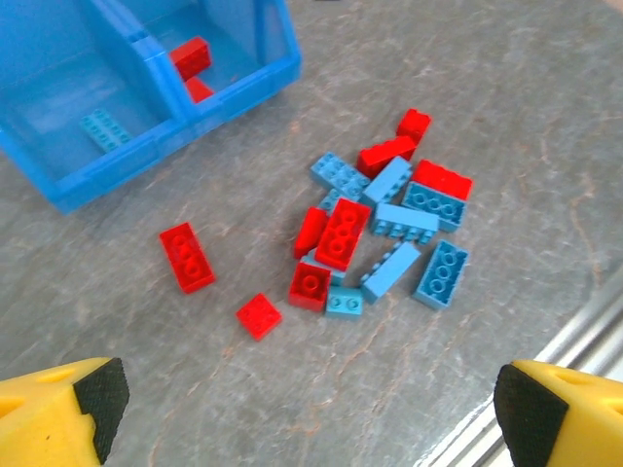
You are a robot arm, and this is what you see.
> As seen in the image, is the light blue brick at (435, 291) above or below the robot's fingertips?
Above.
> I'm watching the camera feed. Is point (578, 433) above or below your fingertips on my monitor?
Below.
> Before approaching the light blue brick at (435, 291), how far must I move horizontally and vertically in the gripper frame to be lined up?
Right: 0.118 m, then down: 0.136 m.
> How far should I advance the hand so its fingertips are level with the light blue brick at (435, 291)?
0.238 m.
